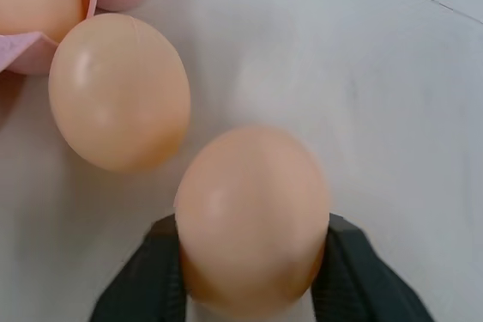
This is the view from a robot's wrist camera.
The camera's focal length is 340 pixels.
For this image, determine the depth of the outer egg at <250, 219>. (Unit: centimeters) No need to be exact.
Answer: 7 cm
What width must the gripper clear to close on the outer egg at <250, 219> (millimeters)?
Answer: 35 mm
